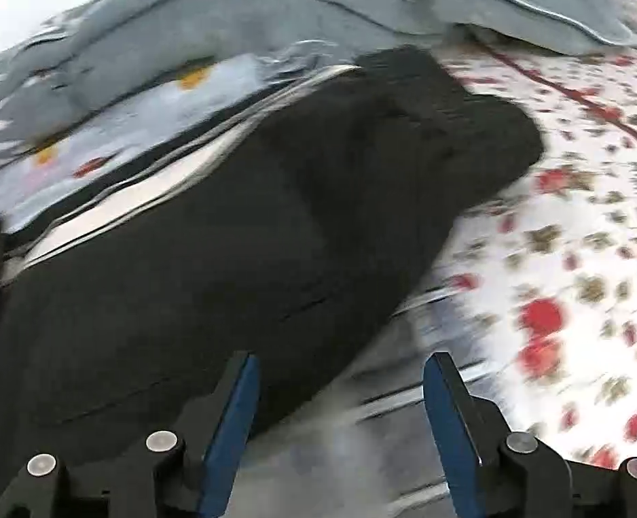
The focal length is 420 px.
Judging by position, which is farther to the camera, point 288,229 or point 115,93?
point 115,93

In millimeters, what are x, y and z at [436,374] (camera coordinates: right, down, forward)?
(31, 30, 104)

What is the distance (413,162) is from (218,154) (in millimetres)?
154

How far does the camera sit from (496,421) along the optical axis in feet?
0.269

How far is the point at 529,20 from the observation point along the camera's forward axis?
30.6 centimetres

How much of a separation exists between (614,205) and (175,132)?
40.4 centimetres

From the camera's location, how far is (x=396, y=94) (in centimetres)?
21.1

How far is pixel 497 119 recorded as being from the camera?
174 mm

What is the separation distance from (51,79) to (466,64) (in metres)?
0.513

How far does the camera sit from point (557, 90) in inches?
10.86

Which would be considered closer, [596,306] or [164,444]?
[164,444]

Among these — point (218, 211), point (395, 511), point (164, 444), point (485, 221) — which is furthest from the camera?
point (218, 211)

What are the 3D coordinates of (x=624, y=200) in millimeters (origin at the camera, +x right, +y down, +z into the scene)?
(158, -30, 174)

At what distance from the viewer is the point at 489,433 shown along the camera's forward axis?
7.8 centimetres

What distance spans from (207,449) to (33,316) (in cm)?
20.3

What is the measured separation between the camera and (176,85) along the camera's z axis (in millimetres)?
481

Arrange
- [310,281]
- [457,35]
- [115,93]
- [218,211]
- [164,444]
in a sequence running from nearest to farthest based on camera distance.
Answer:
[164,444] → [310,281] → [218,211] → [457,35] → [115,93]

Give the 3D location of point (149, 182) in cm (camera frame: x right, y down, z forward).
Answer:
(-12.9, -5.7, 29.6)

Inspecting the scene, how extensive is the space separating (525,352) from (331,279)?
82 millimetres

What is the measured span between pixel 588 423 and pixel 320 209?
0.149 meters

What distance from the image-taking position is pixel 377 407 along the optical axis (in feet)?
0.482

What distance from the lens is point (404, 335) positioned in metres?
0.161
